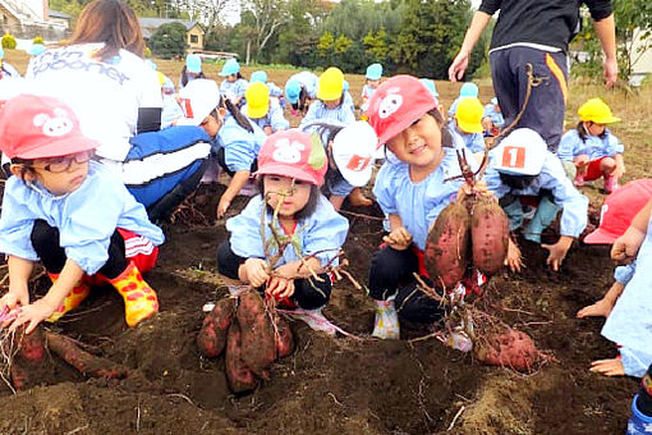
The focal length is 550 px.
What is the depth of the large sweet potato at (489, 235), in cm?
179.2
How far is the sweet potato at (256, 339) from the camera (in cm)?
183.1
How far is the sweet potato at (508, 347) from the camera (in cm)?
192.2
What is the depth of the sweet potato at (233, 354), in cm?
182.9
